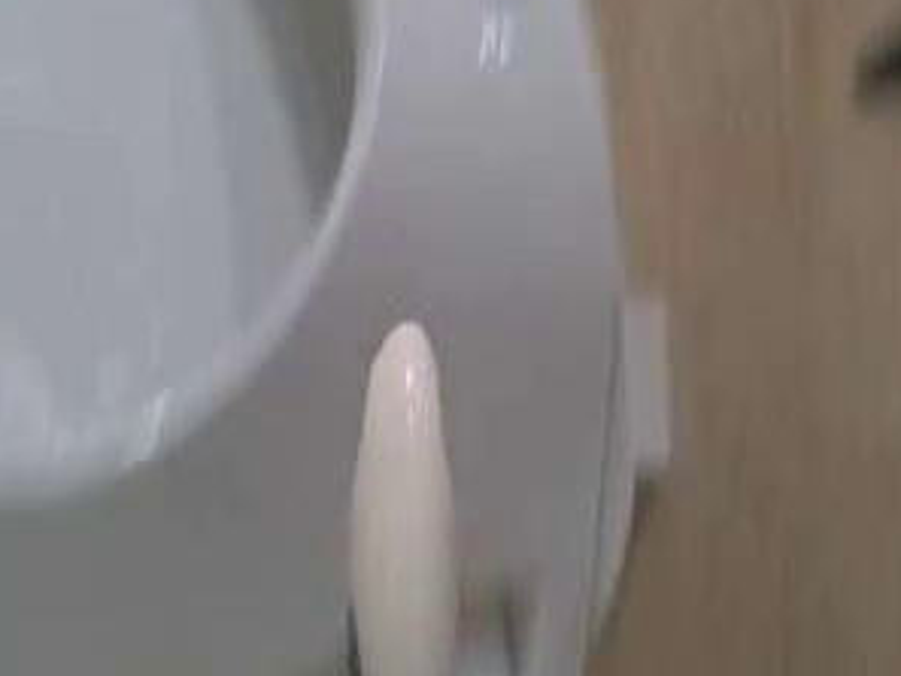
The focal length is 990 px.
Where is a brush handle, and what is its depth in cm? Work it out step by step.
Position in the image: (401, 565)
Edge pixels: (350, 588), (456, 583)
Apparent span = √((456 - 350)² + (588 - 583)²) = 106 px
Actual span ≈ 1.9 cm
Distance = focal length · actual span / apparent span = 990 · 1.9 / 106 = 17.7 cm
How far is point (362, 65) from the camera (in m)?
0.269
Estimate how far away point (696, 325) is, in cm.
67.2
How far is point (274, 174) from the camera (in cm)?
31.5
